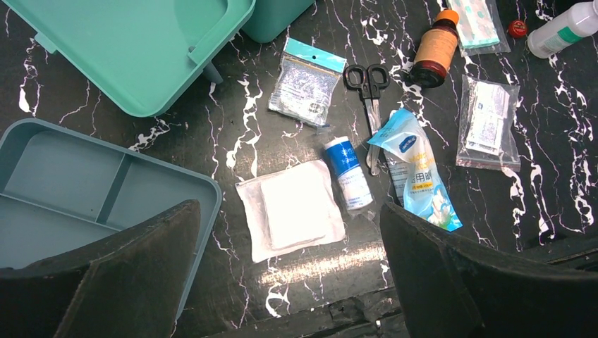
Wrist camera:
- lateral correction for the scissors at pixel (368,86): 10 cm to the right.
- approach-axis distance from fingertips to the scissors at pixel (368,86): 26 cm.
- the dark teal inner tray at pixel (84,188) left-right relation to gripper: Left.
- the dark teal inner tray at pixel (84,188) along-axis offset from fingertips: 11 cm.
